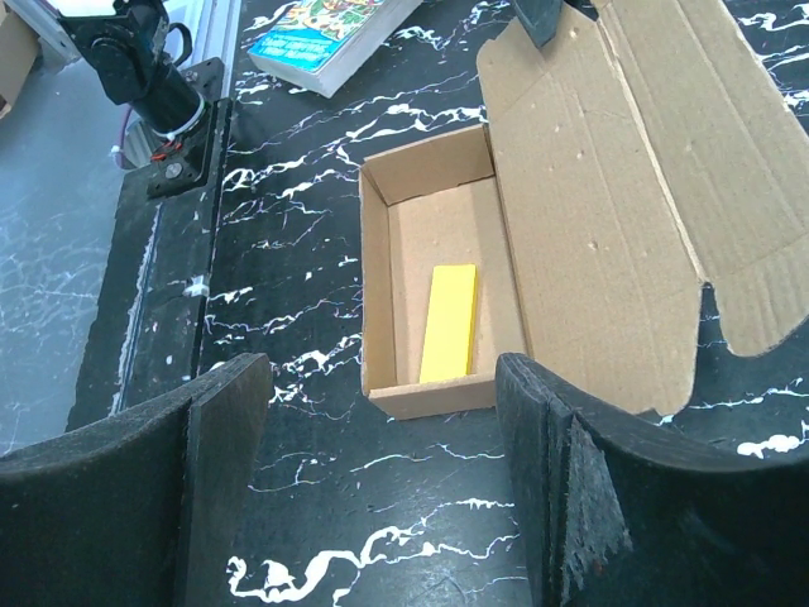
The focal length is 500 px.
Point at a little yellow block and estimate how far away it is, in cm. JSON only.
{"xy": [453, 291], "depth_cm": 33.0}
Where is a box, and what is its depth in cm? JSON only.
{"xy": [636, 171], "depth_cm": 23.3}
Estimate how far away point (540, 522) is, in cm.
10.4
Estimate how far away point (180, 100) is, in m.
0.51
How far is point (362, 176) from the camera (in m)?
0.36
